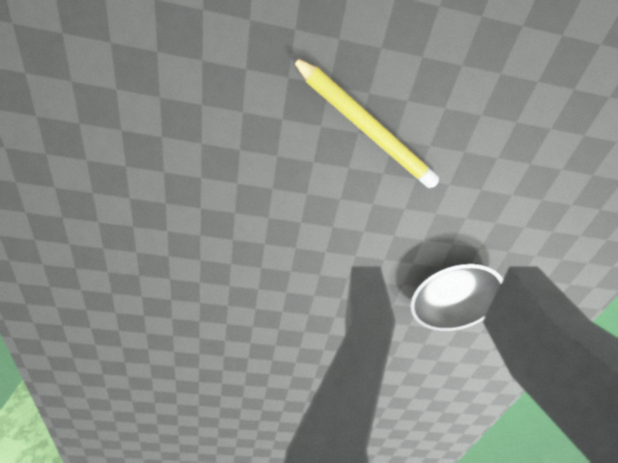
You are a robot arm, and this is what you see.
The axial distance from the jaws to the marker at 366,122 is 0.173 m.
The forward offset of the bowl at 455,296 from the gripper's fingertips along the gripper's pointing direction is 0.175 m.
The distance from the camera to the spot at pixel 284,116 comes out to 0.250 m.
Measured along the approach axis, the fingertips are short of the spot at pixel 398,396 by 0.172 m.
